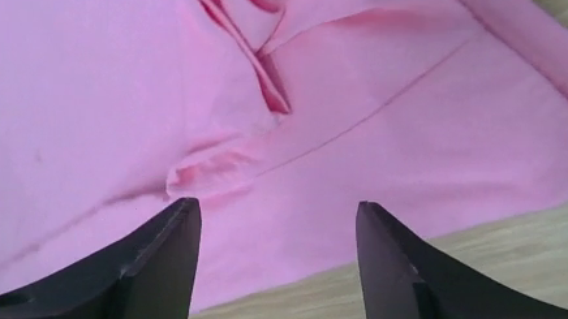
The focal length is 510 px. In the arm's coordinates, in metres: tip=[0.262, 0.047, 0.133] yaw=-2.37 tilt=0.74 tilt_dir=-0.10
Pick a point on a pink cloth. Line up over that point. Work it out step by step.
Pink cloth: pixel (270, 26)
Where the gripper would land: (407, 114)
Offset right in the image ~ -0.075 m
Offset up in the image ~ 0.038 m
Image right, in the arm's axes = (cos(yaw), sin(yaw)) = (cos(-2.37), sin(-2.37)) = (-0.717, -0.697)
Image up, in the arm's axes = (-sin(yaw), cos(yaw)) = (0.697, -0.717)
Move = offset right * image right + offset up * image up = -0.075 * (-0.717, -0.697) + 0.038 * (0.697, -0.717) = (0.080, 0.025) m
New position = tip + move = (0.262, 0.047) + (0.080, 0.025) = (0.342, 0.072) m
Length of the move = sqrt(0.080**2 + 0.025**2) = 0.084 m
Lined up to begin with (within 0.02 m)? 0.084 >= 0.02, so no
